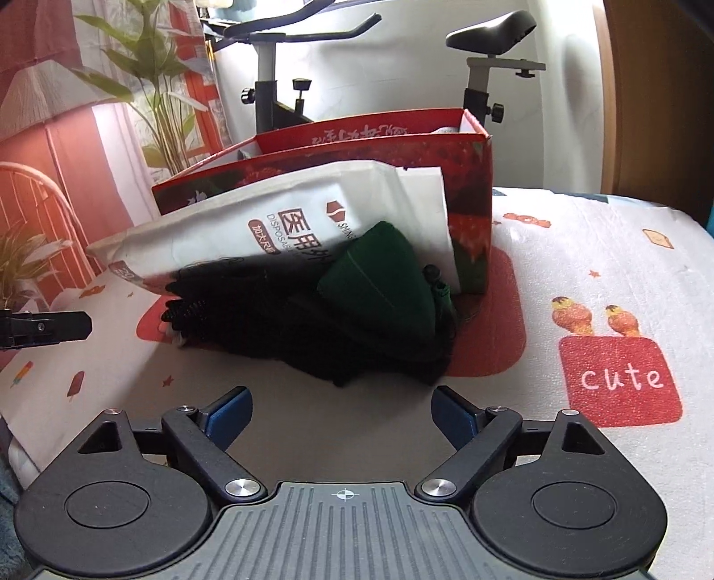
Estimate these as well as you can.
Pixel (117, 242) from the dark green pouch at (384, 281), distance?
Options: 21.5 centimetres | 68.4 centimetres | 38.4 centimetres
21.5 centimetres
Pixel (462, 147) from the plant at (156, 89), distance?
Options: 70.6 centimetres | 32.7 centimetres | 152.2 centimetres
70.6 centimetres
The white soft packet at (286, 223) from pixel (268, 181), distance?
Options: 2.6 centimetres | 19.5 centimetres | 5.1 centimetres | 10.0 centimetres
2.6 centimetres
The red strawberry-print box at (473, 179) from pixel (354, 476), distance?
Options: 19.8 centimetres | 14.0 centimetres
19.8 centimetres
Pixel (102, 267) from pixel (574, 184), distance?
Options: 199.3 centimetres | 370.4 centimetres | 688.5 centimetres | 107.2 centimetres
107.2 centimetres
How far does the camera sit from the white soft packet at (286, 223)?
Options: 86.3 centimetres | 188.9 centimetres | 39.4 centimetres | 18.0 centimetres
18.0 centimetres
